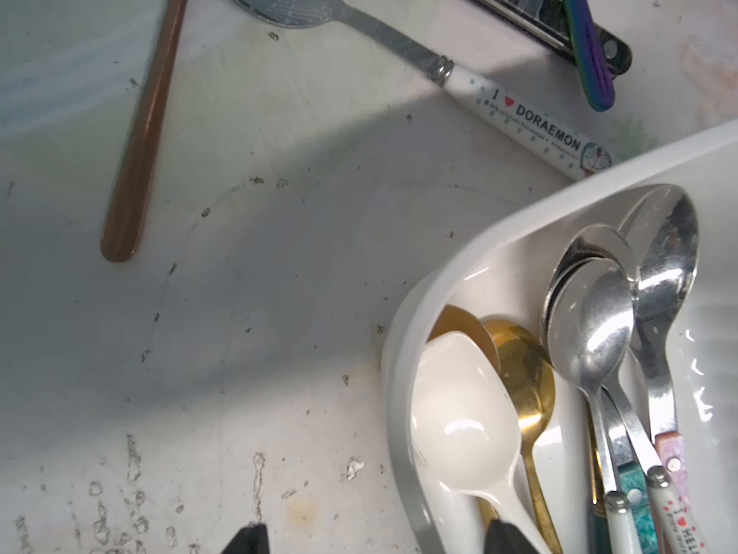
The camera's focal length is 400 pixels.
Prompt: For horizontal centring in the photo, must the gold spoon at <525, 370> travel left or right?
Response: left

Prompt: Would driving the gripper straight ahead bring it within 1.3cm of the white spoon at <466, 422>?
Response: no

